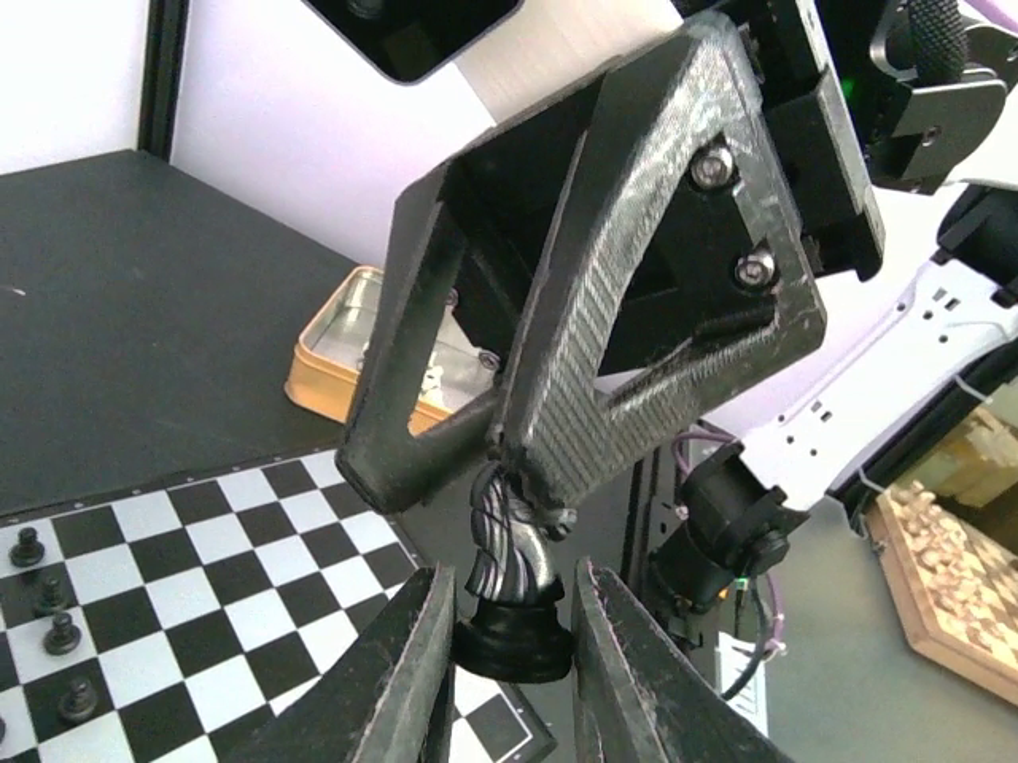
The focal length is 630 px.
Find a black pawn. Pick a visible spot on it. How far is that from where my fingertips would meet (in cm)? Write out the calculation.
Where the fingertips would meet: pixel (515, 601), depth ≈ 9.6 cm
Black pawn: pixel (61, 639), depth ≈ 30.9 cm
Ahead = object depth − fingertip depth = 30.9 − 9.6 = 21.3 cm
Right of the fingertips ≈ -22.6 cm
Down from the fingertips ≈ 9.4 cm
Straight-line distance = √(ahead² + right² + down²) = √(21.3² + (-22.6)² + 9.4²) = 32.4 cm
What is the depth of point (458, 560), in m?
0.475
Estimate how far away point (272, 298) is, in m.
0.642
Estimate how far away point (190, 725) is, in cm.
31.1
